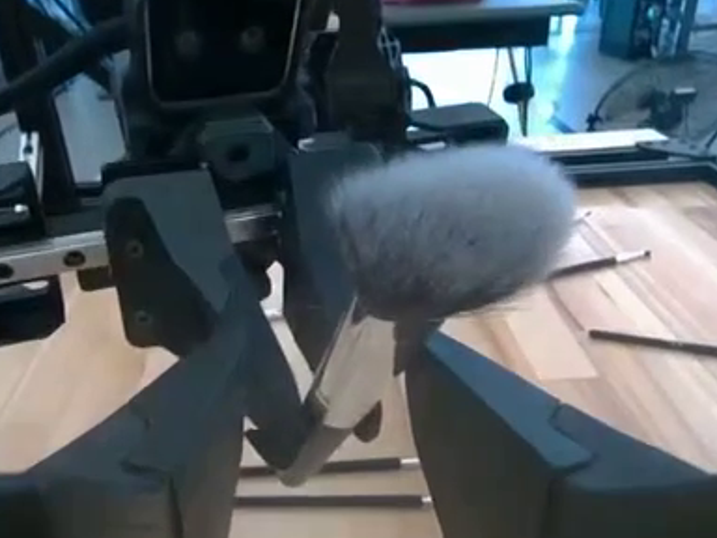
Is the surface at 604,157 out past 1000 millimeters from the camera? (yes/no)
No.
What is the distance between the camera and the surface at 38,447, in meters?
0.368
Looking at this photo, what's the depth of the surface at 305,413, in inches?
5.0
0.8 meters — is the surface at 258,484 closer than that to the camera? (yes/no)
Yes.
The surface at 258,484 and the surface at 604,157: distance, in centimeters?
58.4
